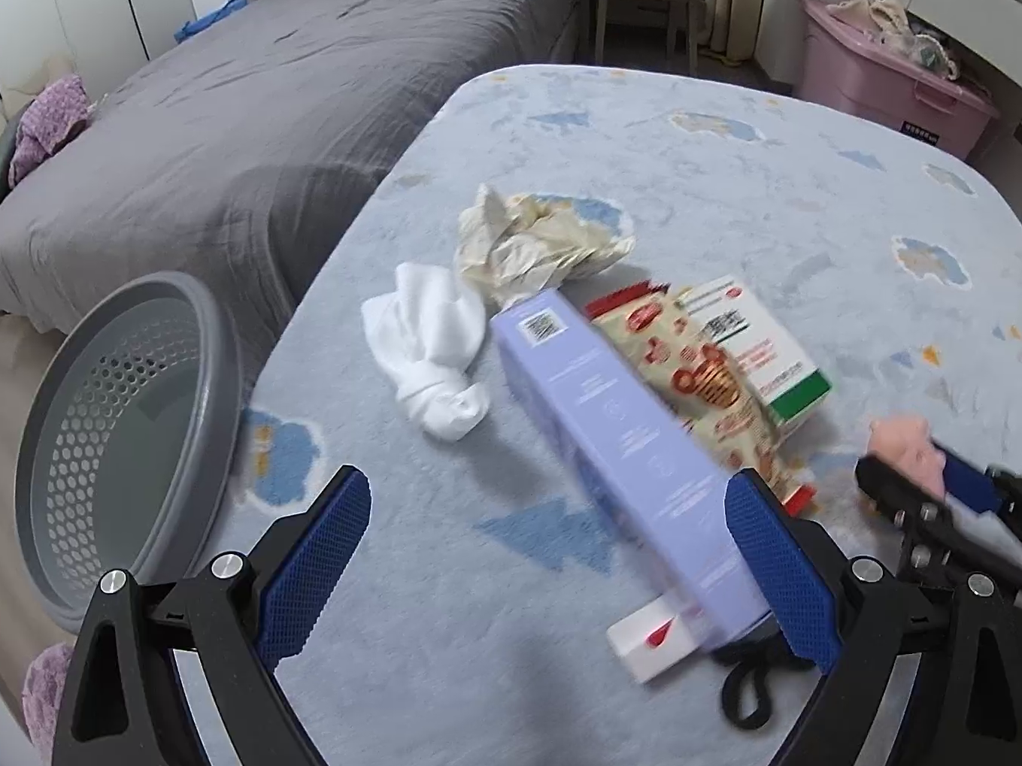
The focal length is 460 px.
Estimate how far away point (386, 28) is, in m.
0.535
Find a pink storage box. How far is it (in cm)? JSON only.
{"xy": [894, 74], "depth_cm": 69.7}
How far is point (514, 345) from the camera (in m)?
0.180
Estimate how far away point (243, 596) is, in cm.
5.9
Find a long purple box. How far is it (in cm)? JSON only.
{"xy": [615, 442], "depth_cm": 14.7}
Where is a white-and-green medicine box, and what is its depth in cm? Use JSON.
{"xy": [765, 352], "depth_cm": 19.3}
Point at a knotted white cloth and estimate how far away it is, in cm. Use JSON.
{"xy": [432, 367], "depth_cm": 20.2}
